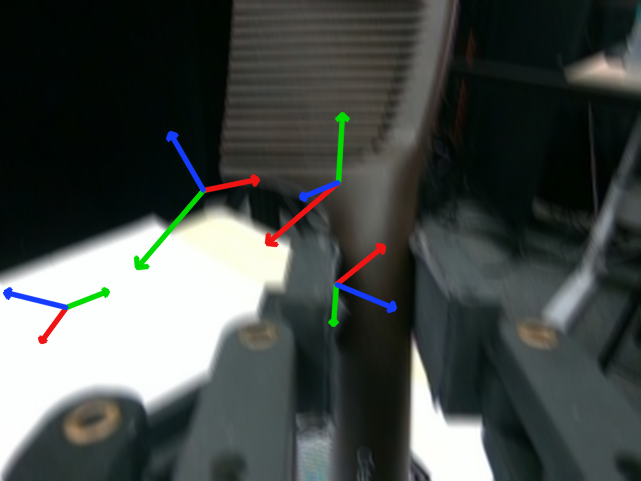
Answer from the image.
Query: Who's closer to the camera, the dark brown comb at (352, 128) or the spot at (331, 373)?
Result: the spot at (331, 373)
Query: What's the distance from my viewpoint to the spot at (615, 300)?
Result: 1408 mm
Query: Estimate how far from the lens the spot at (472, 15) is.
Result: 1444 mm
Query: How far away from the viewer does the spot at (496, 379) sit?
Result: 70 mm
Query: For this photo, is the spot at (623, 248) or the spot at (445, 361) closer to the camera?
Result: the spot at (445, 361)
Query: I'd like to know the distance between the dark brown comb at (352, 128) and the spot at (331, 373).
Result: 53 mm
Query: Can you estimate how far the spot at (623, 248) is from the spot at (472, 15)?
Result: 973 mm
